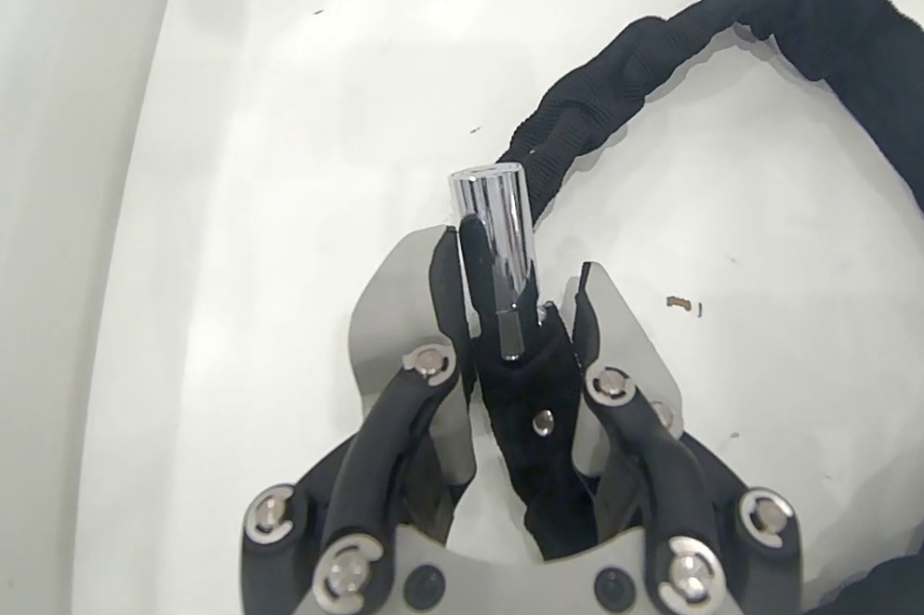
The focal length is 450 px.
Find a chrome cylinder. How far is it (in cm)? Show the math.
Position in the image: (490, 197)
Edge pixels: (485, 167), (517, 359)
Span in pixels = sqrt((517 - 485)^2 + (359 - 167)^2) = 195 px
Actual span: about 4.9 cm
Distance = focal length * actual span / span in pixels = 450 * 4.9 / 195 = 11.3 cm
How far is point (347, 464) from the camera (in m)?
0.071
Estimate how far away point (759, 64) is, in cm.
15.8
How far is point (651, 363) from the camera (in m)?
0.098
